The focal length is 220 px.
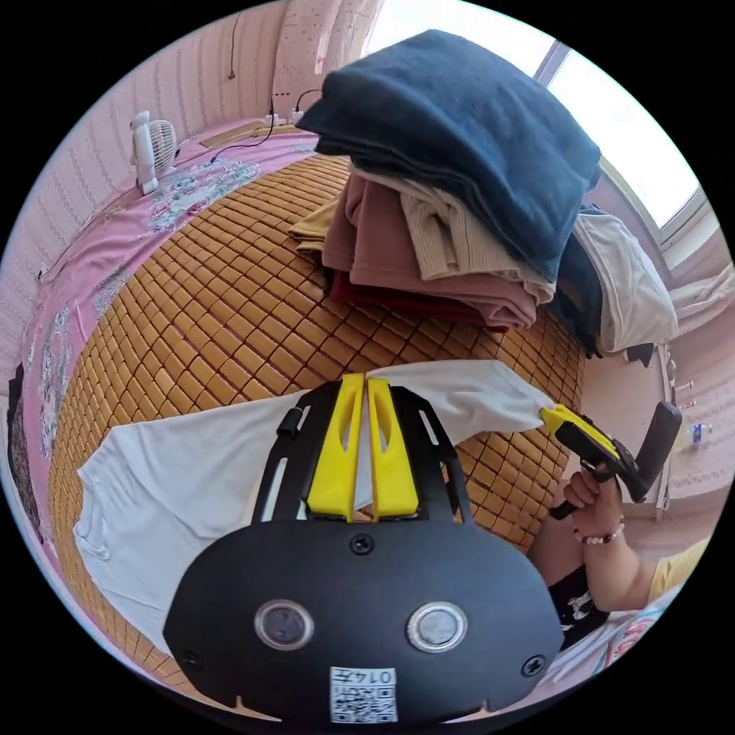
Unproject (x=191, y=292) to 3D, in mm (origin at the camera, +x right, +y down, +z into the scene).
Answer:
(-289, -135, 264)

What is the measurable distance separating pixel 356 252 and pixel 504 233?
5.66 inches

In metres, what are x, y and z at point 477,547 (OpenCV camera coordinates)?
(0.029, 0.046, 0.043)

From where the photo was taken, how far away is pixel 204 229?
0.297 meters

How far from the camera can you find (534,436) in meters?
0.299

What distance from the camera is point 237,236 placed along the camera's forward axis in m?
0.304

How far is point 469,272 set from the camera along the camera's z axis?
18.5 cm

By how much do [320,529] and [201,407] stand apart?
0.904 feet

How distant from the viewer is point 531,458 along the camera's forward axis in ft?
0.947

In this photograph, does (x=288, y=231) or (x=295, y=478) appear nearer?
(x=295, y=478)

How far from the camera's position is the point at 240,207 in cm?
32.3

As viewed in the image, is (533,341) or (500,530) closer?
(500,530)

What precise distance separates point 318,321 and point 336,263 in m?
0.085

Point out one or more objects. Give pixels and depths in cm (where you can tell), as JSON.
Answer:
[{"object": "white long sleeve", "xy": [176, 475]}, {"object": "small fan", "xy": [150, 149]}, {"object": "pink sheet", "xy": [115, 245]}, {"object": "bamboo mat", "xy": [214, 305], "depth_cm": 26.6}]

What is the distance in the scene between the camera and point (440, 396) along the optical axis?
0.891ft

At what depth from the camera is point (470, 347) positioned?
0.313 metres

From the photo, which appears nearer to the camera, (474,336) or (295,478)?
(295,478)

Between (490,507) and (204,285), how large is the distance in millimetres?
565
